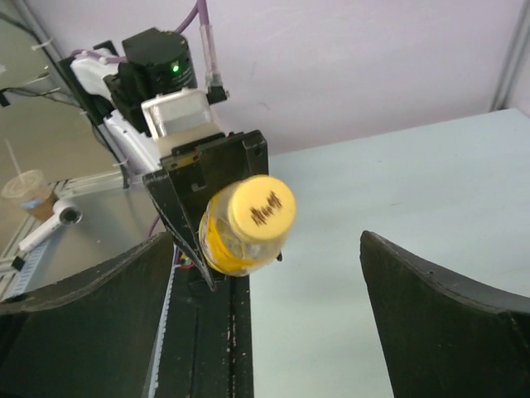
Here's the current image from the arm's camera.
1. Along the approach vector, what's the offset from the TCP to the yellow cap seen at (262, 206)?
1.3 centimeters
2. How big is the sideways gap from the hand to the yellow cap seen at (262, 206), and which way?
Left 0.2 centimeters
